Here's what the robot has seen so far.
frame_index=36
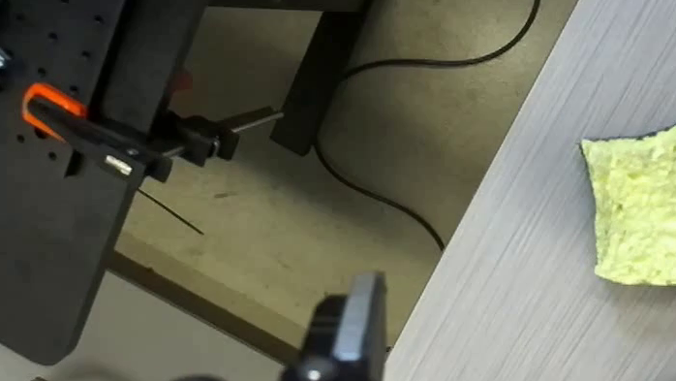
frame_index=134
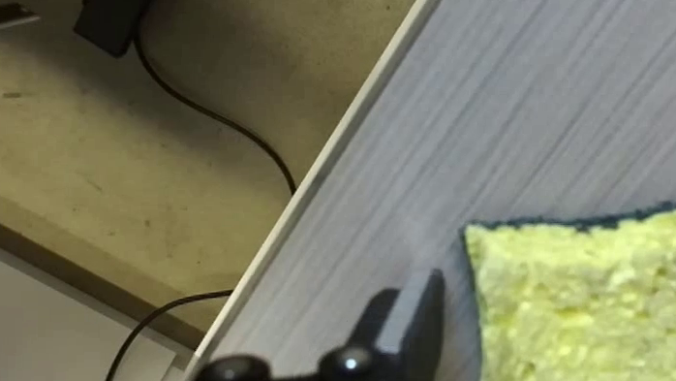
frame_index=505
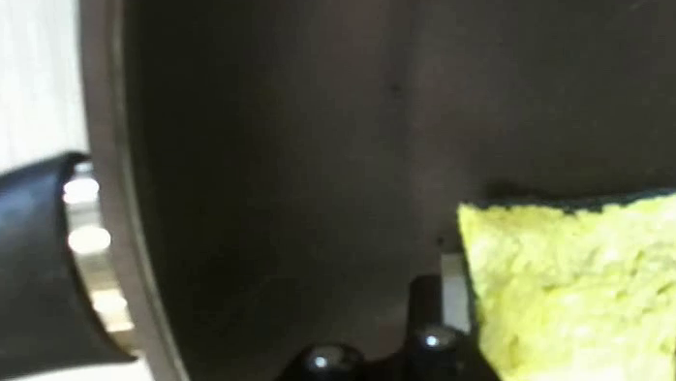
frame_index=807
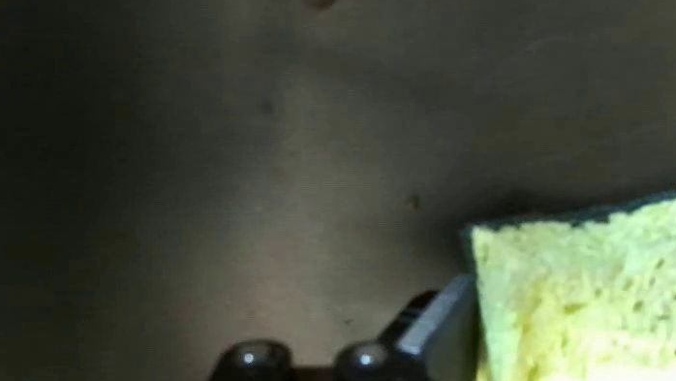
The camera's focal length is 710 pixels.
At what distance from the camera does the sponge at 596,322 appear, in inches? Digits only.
5.5
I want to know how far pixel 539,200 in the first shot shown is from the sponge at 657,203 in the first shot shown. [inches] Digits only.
2.0
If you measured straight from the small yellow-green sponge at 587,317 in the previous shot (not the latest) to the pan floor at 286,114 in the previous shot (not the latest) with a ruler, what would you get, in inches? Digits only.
3.0
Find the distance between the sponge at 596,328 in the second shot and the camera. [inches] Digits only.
5.6
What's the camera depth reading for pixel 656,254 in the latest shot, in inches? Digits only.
5.4
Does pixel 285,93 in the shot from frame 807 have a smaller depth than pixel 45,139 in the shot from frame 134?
yep
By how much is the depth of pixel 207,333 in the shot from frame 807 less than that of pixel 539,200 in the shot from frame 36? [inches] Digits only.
5.2
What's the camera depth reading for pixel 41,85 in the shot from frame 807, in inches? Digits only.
5.3
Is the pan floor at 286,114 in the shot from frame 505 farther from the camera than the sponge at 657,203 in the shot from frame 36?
nope
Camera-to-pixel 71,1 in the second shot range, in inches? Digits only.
45.2
